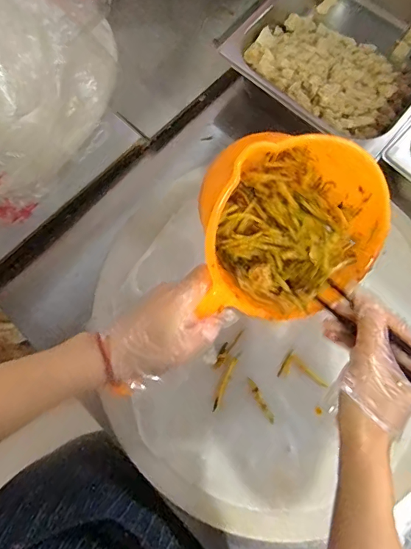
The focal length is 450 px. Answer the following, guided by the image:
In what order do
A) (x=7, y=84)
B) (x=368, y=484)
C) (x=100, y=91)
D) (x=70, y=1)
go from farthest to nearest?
(x=100, y=91), (x=70, y=1), (x=7, y=84), (x=368, y=484)

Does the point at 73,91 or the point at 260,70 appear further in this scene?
the point at 260,70

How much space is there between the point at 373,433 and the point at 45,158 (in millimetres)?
468

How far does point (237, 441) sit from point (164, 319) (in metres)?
0.243

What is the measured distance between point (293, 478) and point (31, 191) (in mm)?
476

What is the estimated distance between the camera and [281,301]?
450mm

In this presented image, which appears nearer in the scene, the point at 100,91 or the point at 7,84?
the point at 7,84

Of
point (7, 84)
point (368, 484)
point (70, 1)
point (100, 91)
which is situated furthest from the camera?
point (100, 91)

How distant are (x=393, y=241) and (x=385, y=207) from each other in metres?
0.193

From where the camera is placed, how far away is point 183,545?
531 mm

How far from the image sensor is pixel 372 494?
0.360m

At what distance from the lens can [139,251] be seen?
24.42 inches

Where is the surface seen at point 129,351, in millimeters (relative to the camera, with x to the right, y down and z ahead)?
(-63, 61, 390)

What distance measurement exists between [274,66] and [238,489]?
541 millimetres

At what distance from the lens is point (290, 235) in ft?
1.403

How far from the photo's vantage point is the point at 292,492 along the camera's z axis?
1.843 feet

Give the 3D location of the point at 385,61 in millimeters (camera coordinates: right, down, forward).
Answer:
(286, -337, 665)

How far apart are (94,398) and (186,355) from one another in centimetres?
21.7

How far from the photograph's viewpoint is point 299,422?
0.572m

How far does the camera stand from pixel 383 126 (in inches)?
23.86

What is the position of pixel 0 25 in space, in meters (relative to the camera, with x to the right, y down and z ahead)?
(-0.220, -0.267, 0.447)

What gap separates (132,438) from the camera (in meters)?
0.565

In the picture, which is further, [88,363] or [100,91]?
[100,91]
